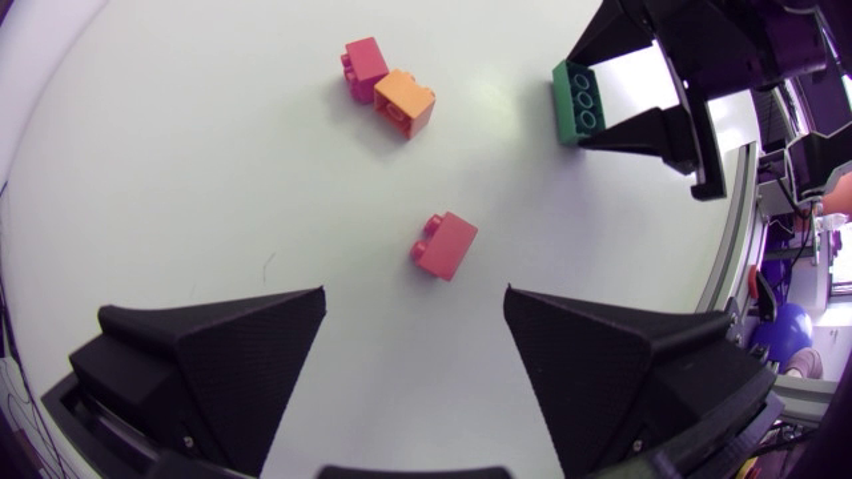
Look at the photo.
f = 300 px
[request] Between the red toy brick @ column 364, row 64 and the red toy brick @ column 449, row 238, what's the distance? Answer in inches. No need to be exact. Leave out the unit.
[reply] 4
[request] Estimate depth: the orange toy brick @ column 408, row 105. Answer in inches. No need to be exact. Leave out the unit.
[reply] 6
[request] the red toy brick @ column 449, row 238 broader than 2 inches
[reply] no
